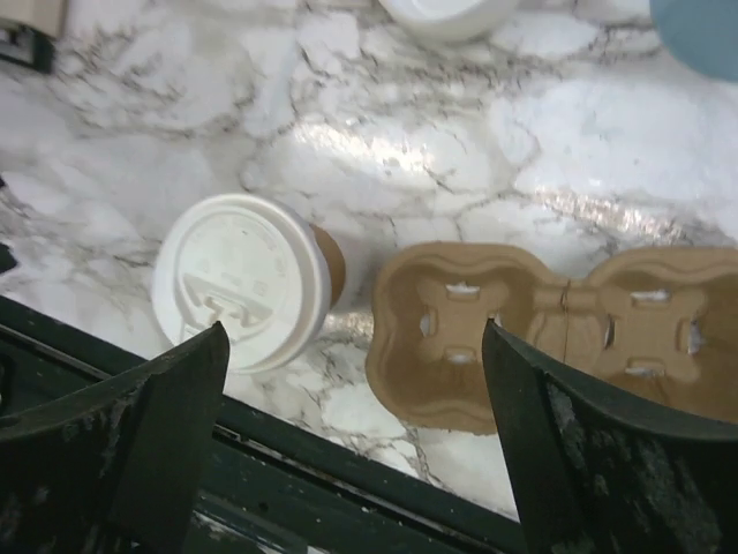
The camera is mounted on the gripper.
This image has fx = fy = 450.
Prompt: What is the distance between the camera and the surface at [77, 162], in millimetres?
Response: 340 millimetres or so.

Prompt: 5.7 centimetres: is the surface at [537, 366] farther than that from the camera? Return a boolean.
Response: true

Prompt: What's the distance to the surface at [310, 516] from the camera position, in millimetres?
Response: It's about 329 millimetres away.

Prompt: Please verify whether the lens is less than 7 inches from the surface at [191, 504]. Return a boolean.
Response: true

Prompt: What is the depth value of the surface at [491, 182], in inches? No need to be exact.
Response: It's about 11 inches away.

